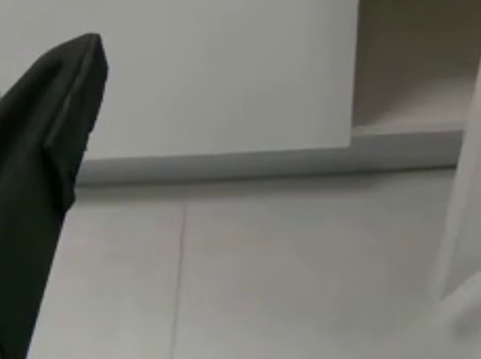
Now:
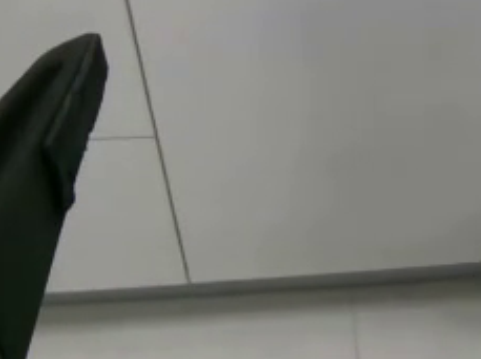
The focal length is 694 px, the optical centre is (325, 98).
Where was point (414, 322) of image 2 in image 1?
[236, 213]
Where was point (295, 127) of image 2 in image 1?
[79, 12]
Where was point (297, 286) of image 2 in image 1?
[137, 182]
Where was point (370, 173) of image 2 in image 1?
[156, 59]
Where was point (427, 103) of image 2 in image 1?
out of view
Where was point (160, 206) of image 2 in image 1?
out of view
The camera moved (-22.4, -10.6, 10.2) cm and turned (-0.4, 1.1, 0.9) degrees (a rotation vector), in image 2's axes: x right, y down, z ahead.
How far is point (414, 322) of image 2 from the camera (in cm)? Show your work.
Match in image 1: (236, 213)
Lens distortion: small
Without the rotation = (236, 213) rotated by (0.4, -1.1, -0.9) degrees = (224, 210)
Shift in x = 224 - 414 = -190 px
Pixels from centre = 224 - 325 = -101 px
Depth = (focal length × move right - pixels from centre × move ahead) / shift = (694 × (-22.4) - (-101) × 10.2) / (-190) = (-15545.6 - (-1030.2)) / (-190) = -14515.4 / (-190) = 76.4 cm
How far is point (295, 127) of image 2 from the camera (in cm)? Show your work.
Match in image 1: (79, 12)
Lens distortion: small
Without the rotation = (79, 12) rotated by (0.4, -1.1, -0.9) degrees = (62, 10)
Shift in x = 62 - 295 = -233 px
Pixels from centre = 62 - 325 = -263 px
Depth = (focal length × move right - pixels from centre × move ahead) / shift = (694 × (-22.4) - (-263) × 10.2) / (-233) = (-15545.6 - (-2682.6)) / (-233) = -12863 / (-233) = 55.2 cm
